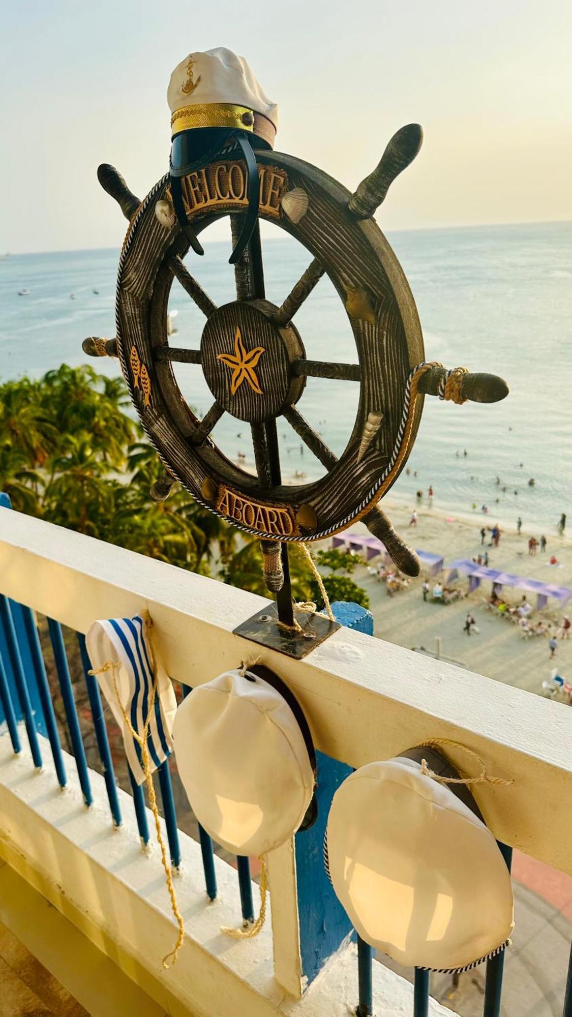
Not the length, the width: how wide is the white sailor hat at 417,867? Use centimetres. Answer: Approximately 27.7 centimetres.
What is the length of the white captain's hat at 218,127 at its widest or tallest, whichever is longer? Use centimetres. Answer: It measures roughly 27.9 centimetres.
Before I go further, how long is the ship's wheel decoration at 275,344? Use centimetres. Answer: I'd guess 81.0 centimetres.
